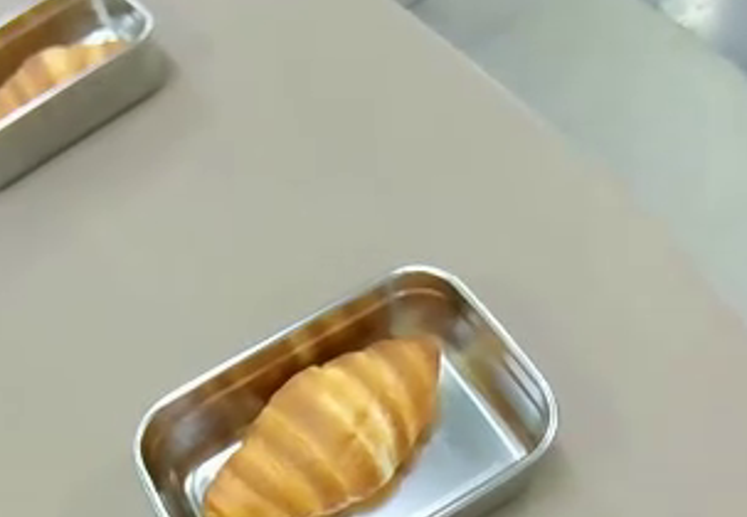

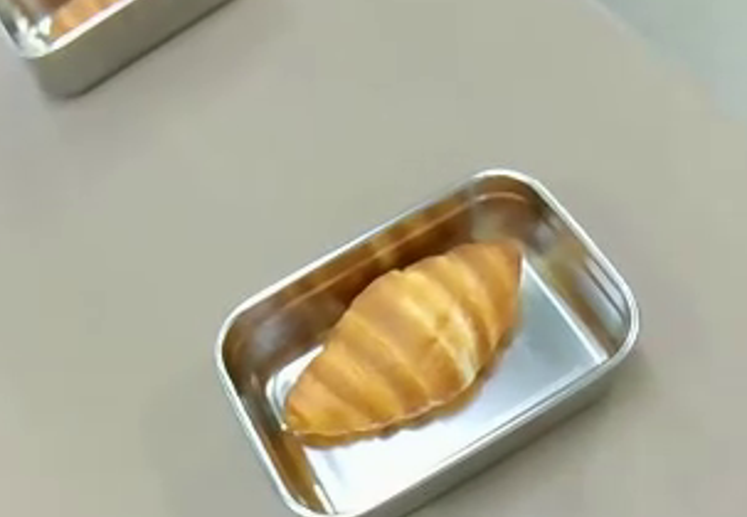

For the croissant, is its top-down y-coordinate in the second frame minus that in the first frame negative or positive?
negative

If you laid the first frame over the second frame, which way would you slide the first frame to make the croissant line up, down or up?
up

